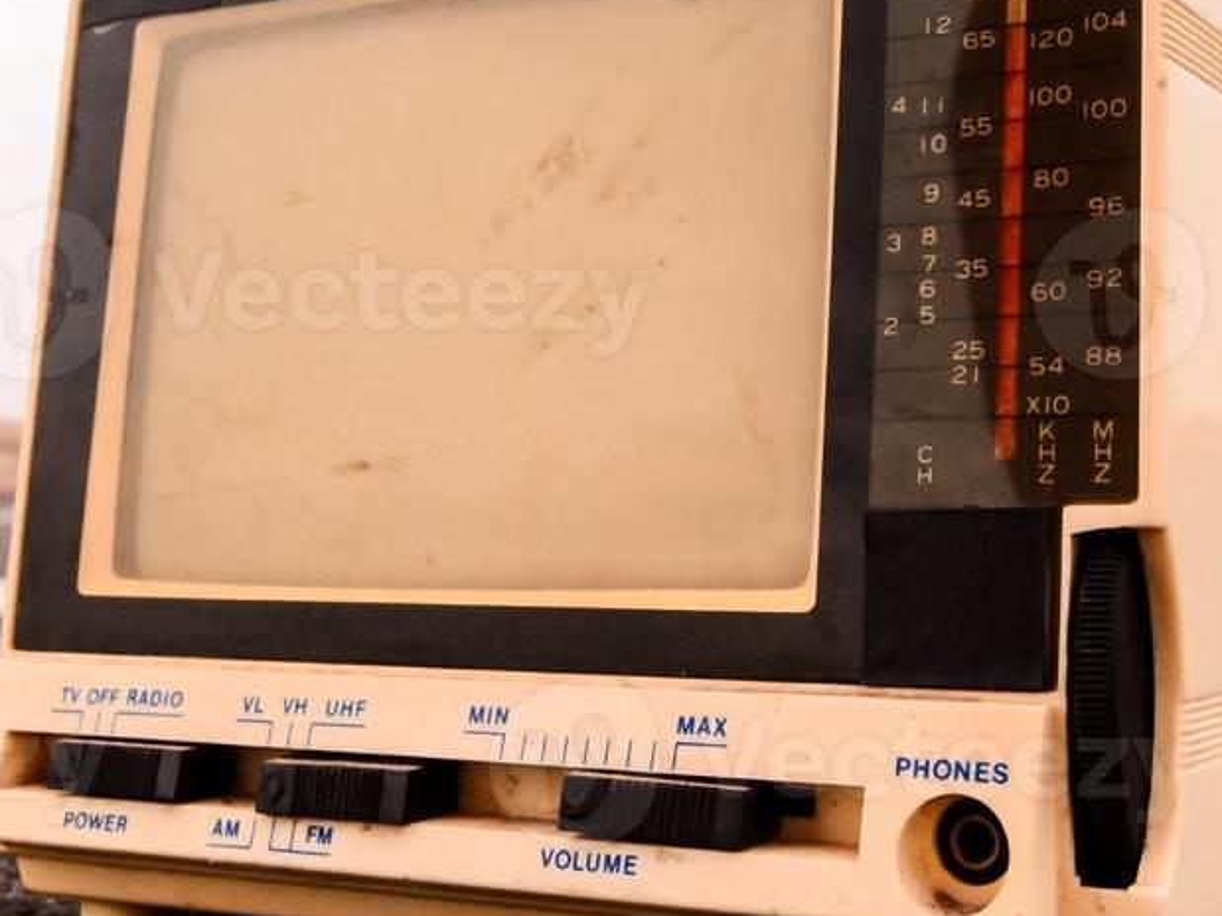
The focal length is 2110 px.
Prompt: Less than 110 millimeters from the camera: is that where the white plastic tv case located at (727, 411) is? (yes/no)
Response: no

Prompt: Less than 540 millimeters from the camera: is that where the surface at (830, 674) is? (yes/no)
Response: yes

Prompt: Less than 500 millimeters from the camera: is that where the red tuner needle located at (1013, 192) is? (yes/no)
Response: yes

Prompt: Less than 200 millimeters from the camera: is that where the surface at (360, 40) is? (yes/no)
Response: no

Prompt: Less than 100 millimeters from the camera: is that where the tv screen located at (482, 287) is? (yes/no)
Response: no

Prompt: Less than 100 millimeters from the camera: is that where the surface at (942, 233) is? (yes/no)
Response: no

